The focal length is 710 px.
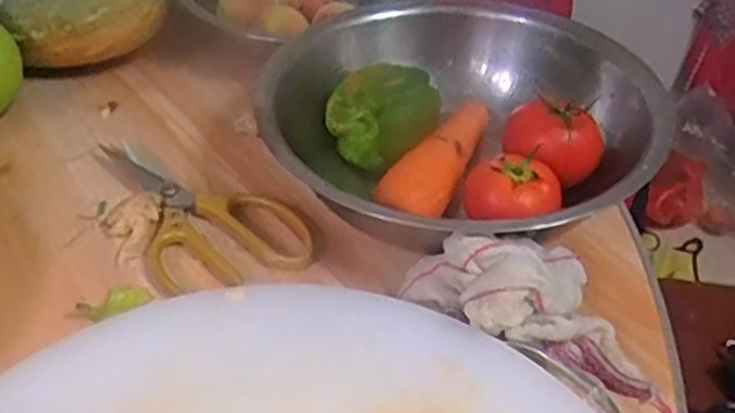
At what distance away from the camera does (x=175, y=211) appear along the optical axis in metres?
0.540

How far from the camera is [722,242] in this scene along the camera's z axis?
59.03 inches

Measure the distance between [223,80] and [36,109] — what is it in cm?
17.2

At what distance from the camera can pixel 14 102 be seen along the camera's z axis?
65.1 cm

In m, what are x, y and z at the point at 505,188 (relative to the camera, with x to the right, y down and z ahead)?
(0.096, -0.012, 0.495)

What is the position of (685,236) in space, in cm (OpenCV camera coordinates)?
(66.9, 6.3, 149.6)

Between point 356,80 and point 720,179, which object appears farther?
point 720,179

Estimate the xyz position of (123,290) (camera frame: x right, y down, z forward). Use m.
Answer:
(-0.172, 0.059, 0.500)

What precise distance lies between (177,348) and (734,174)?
136.4cm

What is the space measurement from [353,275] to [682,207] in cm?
116.2

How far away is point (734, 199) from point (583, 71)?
3.410 feet

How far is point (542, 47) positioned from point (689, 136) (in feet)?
3.275

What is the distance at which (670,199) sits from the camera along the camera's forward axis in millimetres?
1452

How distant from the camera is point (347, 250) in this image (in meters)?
0.516

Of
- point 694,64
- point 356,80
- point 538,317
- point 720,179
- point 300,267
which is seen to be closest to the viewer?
point 538,317

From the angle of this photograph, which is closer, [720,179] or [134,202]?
[134,202]

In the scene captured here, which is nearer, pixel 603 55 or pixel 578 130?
pixel 578 130

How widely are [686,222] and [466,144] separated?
108.9cm

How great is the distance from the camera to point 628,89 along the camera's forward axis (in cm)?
55.7

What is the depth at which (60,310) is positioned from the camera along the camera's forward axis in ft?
1.607

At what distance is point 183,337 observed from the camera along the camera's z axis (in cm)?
40.6

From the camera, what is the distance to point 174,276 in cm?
50.8

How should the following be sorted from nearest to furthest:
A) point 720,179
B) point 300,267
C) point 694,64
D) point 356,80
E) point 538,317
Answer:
point 538,317 < point 300,267 < point 356,80 < point 720,179 < point 694,64
